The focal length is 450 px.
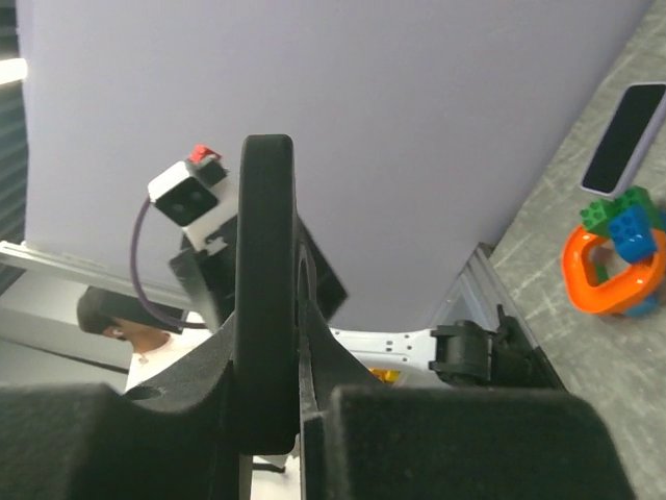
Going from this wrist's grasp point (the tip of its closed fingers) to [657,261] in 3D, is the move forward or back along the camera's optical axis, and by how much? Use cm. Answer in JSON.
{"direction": "forward", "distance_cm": 35.0}

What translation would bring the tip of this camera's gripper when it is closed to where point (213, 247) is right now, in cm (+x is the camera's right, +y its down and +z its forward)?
(-8.2, -2.0, 21.9)

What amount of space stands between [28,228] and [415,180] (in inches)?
30.08

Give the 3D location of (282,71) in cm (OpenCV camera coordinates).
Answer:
(-8.3, -29.0, 72.6)

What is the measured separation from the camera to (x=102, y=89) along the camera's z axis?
72.8 centimetres

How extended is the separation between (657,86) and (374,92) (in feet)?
1.242

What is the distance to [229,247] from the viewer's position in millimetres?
362

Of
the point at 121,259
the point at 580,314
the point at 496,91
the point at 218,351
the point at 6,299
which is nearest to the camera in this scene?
the point at 218,351

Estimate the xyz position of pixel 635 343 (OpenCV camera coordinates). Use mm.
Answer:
(343, 106, 539)

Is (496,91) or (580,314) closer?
(580,314)

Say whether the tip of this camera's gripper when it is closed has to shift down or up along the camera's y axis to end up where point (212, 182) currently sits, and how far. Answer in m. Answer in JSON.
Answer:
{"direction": "up", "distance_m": 0.072}

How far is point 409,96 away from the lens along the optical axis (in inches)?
29.76

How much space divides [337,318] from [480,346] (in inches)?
16.26

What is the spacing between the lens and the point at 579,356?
2.003 feet

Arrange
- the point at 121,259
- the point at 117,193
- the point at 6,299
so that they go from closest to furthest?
the point at 117,193, the point at 121,259, the point at 6,299

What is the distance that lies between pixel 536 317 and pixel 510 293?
8.1cm

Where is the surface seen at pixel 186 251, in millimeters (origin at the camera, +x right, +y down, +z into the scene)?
(-116, 1, 348)

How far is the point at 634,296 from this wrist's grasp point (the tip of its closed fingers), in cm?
50.6

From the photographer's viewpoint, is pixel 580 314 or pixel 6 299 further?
pixel 6 299

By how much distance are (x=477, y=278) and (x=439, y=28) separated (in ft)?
1.476

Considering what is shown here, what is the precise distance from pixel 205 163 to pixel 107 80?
1.674ft

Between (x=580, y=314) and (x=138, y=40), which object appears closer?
(x=580, y=314)

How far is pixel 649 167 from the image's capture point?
58.9 cm

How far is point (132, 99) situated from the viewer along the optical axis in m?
0.739

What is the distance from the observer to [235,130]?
77.3cm

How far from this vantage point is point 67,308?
10.609 ft

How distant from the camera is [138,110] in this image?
749 millimetres
